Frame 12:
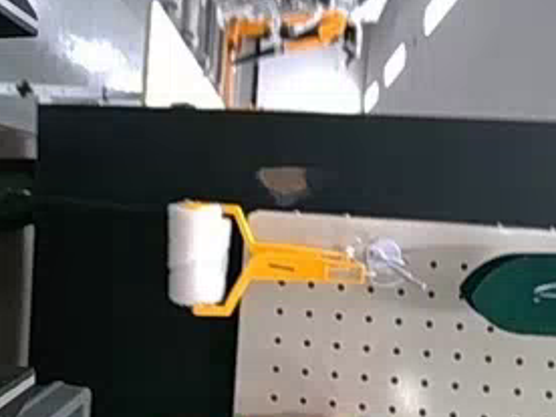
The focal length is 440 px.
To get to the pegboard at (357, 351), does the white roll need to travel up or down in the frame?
Down

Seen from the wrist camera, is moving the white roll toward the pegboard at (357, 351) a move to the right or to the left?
Right

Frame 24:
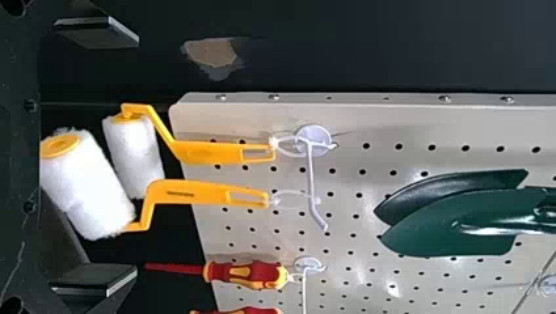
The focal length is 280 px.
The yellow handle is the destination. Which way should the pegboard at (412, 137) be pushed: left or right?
Left

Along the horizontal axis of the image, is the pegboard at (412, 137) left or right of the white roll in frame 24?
Right

